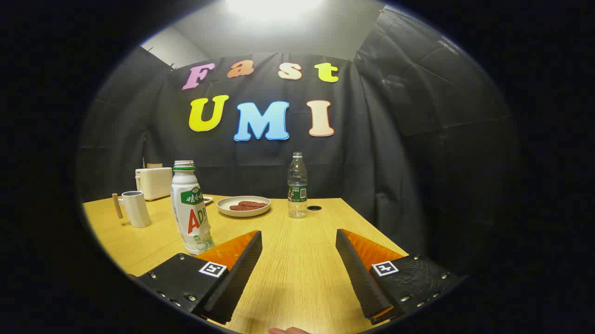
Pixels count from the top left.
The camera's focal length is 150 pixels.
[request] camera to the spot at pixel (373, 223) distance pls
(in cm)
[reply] Close to 81.3 cm.
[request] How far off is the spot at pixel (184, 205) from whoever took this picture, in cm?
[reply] 18.7 cm or so.
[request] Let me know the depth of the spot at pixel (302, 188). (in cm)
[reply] 46.1 cm from the camera.
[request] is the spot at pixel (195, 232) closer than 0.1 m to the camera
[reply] no
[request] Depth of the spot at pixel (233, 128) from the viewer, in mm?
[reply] Looks like 827 mm.
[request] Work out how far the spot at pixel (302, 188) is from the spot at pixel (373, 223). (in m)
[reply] Approximately 0.642 m.
